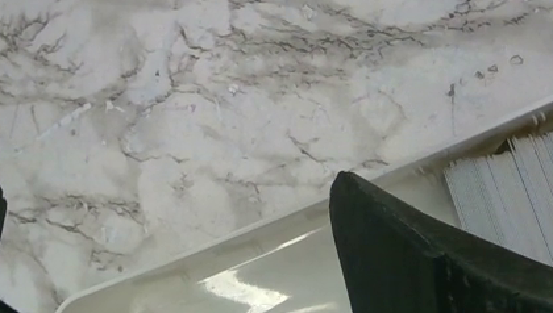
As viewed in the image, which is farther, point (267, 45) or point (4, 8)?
point (4, 8)

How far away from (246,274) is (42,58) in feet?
0.79

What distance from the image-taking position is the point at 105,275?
1.316 feet

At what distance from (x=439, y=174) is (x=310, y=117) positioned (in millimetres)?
82

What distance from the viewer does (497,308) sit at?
0.08m

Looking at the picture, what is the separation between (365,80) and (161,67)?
5.66 inches

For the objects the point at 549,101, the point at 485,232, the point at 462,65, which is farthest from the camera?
the point at 462,65

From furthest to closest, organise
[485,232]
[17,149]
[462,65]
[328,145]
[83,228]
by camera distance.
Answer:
[17,149] → [83,228] → [328,145] → [462,65] → [485,232]

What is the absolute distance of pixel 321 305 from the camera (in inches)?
13.52

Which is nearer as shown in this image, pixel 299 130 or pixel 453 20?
pixel 453 20

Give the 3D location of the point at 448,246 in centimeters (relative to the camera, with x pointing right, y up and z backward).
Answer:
(2.7, -1.4, -9.9)

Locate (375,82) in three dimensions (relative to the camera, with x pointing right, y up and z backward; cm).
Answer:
(5.7, 4.4, -34.7)

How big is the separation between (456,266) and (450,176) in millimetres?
192

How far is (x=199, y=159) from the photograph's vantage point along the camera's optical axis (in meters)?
0.38

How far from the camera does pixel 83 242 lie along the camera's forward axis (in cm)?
41.0

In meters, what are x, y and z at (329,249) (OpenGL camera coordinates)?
(0.029, -0.053, -0.344)

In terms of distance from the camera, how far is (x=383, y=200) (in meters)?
0.12

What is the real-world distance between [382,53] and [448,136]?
60 millimetres

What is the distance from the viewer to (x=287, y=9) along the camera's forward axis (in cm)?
36.9

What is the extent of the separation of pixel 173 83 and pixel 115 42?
6.3 centimetres

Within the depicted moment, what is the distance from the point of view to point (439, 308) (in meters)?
0.09

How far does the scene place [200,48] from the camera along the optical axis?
0.39 meters

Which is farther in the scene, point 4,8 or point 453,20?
point 4,8
